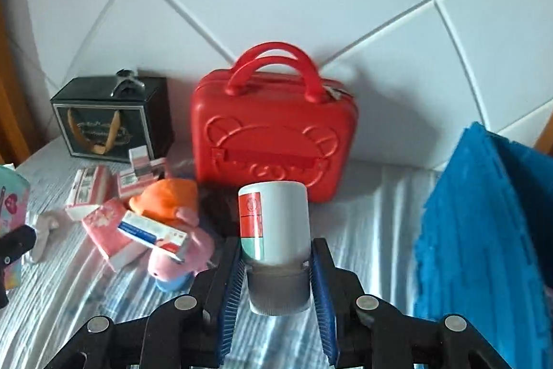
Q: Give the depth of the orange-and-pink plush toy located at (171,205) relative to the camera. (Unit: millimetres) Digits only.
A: 472
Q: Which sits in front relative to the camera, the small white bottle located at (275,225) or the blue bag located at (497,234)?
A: small white bottle
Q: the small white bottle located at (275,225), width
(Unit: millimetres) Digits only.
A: 27
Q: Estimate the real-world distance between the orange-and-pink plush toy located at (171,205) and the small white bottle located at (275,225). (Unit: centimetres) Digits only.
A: 40.3
